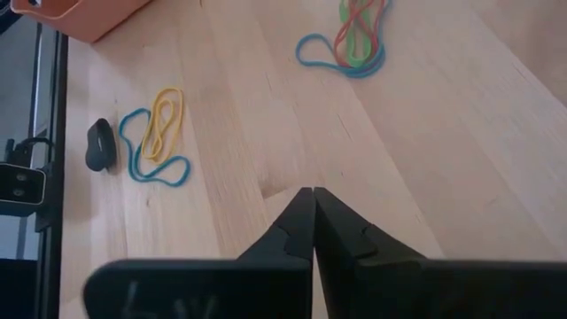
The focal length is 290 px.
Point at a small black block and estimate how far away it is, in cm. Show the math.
Pixel: (98, 144)
Edges: (88, 144), (114, 144)
Size in pixels = 114 - 88 = 26 px
Real size: about 2.6 cm
Distance from the camera = focal length * real size / size in pixels = 290 * 2.6 / 26 = 29.0 cm
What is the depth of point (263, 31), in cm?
27.1
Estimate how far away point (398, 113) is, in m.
0.195
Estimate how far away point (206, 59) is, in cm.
29.2
